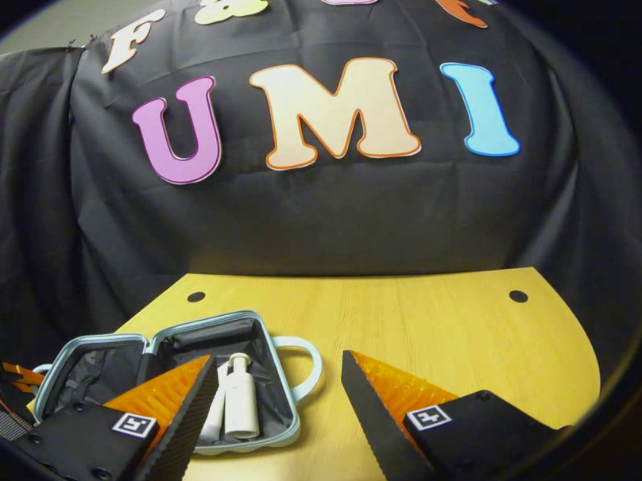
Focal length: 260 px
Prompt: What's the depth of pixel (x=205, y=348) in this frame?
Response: ~41.7 cm.

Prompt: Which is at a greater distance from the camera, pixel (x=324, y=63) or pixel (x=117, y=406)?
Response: Pixel (x=324, y=63).

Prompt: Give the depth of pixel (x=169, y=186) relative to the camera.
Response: ~60.3 cm.

